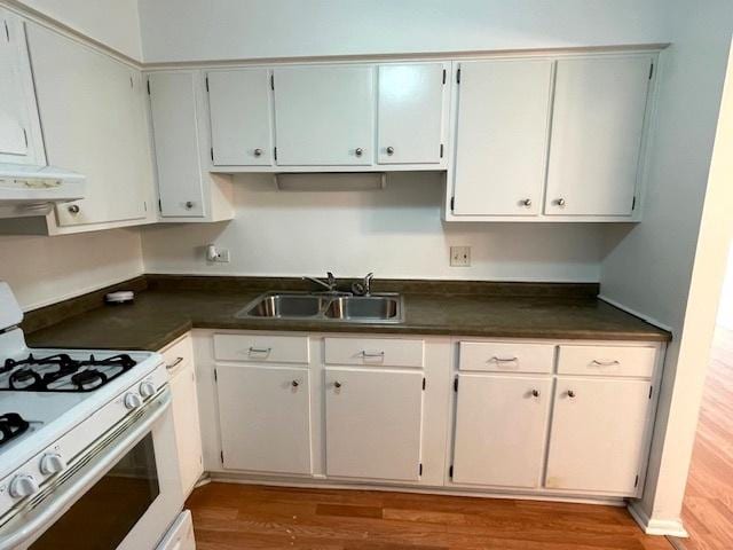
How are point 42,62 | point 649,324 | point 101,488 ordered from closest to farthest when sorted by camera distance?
point 101,488, point 42,62, point 649,324

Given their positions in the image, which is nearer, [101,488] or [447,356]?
[101,488]

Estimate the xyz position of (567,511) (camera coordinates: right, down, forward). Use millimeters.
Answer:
(971, 1143, 1826)

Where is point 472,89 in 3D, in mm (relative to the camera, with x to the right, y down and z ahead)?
(494, -862, 1761)

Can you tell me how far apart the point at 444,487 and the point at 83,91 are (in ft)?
7.91

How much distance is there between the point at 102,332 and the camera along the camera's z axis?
161 centimetres

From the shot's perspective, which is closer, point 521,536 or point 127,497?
point 127,497

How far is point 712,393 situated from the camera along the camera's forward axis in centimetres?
288

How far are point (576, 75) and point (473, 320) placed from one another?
1209 millimetres

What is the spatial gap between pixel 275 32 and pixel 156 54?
0.60m

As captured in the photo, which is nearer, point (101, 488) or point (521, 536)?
point (101, 488)

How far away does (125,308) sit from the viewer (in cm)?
195

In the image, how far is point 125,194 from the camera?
1.78 m

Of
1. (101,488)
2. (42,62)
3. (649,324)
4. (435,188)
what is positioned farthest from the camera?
(435,188)

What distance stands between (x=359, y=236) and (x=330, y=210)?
0.75 ft

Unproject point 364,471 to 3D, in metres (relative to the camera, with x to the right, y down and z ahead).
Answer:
(-0.01, 0.97, 1.87)

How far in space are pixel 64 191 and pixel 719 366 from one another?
4.76 meters

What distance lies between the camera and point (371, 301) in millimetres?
2170

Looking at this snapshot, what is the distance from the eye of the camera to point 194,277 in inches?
91.8

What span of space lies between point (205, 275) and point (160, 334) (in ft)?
2.65

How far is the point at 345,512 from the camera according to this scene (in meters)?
1.83

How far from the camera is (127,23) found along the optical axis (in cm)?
176

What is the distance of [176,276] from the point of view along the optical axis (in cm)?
234
